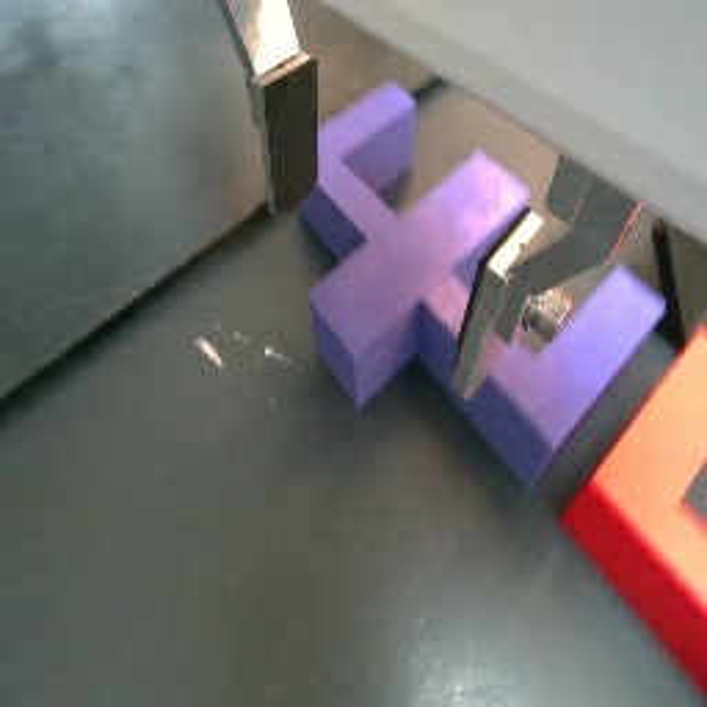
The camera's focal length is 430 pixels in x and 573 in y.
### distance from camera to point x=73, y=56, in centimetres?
Approximately 19.1 cm.

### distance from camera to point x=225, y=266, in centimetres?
Approximately 22.3 cm.

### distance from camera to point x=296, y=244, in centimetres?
Approximately 22.7 cm.

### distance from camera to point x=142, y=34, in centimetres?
Approximately 20.2 cm.

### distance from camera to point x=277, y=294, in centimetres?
Approximately 21.3 cm.

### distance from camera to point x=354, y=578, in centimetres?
Approximately 15.5 cm.

